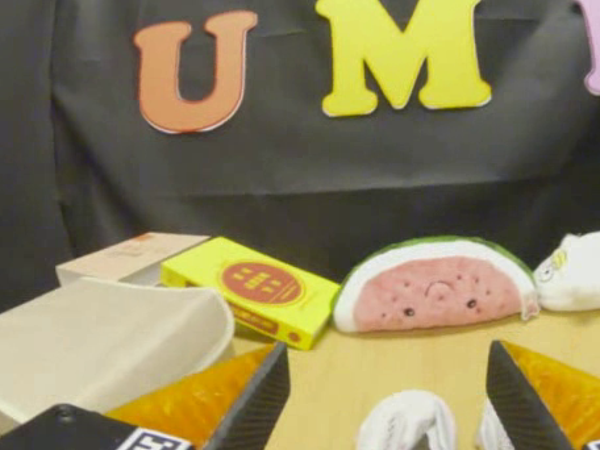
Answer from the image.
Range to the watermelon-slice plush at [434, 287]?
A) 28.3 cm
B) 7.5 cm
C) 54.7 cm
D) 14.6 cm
C
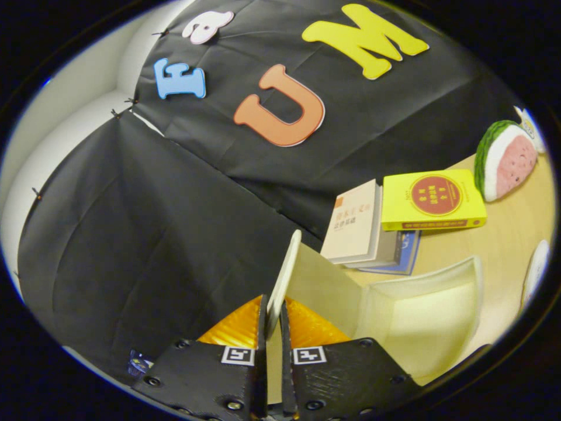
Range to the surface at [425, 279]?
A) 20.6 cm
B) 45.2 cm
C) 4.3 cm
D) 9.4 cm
A
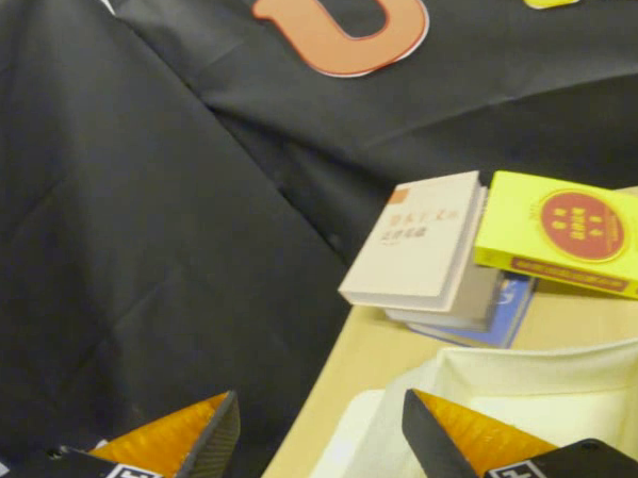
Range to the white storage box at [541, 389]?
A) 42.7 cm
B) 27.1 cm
B
